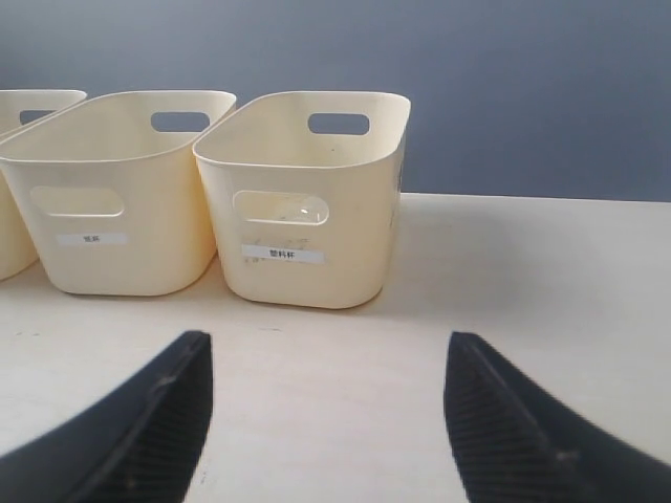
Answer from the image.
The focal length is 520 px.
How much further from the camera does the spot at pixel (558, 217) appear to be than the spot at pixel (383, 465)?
11.2 in farther.
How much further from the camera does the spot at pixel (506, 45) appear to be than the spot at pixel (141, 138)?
8.3 in farther.
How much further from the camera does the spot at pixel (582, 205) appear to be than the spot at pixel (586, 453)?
22.2 in farther.
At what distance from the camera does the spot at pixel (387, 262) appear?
The camera is 19.3 in from the spot at pixel (387, 262).
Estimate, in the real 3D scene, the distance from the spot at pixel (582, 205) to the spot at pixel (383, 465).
About 17.7 in apart.
